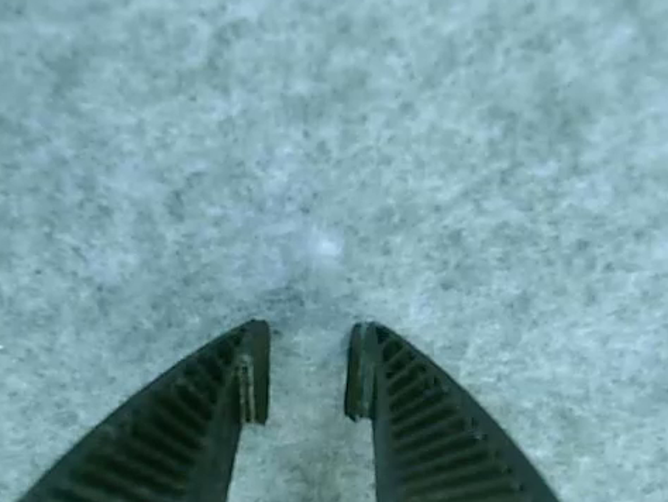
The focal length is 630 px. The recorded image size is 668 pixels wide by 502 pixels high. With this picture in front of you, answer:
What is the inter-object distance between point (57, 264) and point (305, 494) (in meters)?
0.07

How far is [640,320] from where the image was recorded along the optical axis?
0.12m

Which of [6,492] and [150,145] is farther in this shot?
[6,492]

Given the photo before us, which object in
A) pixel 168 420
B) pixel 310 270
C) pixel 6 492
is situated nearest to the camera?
pixel 168 420

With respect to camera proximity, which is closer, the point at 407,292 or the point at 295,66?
the point at 295,66

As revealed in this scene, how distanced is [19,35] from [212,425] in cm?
6.8

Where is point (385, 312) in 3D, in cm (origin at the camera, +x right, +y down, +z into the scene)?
(1.0, 1.2, 12.1)

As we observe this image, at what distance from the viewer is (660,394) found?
130 millimetres

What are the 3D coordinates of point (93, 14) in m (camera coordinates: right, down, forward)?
(-0.037, -0.037, 0.097)

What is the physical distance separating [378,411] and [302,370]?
30mm

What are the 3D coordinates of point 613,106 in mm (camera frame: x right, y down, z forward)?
(45, -23, 104)

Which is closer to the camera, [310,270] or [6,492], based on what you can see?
[310,270]

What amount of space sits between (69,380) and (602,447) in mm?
110

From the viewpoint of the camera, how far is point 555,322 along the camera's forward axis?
4.82 inches

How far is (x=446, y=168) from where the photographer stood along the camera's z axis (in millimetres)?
108

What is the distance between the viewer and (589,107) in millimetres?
104

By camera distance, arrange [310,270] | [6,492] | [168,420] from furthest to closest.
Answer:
[6,492] → [310,270] → [168,420]

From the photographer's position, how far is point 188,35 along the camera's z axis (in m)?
0.10

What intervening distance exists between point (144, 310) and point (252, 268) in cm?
2.3

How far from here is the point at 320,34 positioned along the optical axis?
9.7cm

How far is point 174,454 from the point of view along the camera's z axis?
9.1 cm

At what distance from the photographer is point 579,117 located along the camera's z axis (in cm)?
10.4
